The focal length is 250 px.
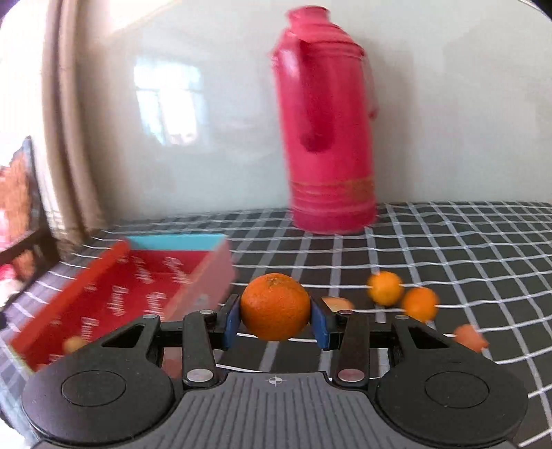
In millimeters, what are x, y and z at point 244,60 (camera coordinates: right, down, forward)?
(-59, -351, 424)

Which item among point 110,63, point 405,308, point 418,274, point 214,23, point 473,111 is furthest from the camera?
point 110,63

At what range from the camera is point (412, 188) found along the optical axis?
17.74 inches

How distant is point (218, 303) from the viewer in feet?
0.850

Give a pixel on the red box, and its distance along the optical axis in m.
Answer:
(137, 290), 0.301 m

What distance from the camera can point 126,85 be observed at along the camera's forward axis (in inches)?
19.42

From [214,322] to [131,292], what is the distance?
26.7cm

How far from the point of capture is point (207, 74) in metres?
0.450

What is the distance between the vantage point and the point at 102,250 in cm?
44.7

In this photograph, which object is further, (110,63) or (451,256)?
(110,63)

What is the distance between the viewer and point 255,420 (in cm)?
4.3

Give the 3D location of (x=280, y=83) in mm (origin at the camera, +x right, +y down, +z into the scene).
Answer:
(9, -218, 319)

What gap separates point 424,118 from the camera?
0.389 meters

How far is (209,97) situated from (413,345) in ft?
1.802

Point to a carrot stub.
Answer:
[336,304]

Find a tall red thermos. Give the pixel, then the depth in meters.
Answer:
(328, 137), 0.318 meters

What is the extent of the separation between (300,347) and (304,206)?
0.233 metres

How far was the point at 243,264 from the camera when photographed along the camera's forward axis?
1.101 ft

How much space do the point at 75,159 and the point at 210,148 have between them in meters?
0.400

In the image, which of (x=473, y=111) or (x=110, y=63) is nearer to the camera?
(x=473, y=111)

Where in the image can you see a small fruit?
[74, 343]
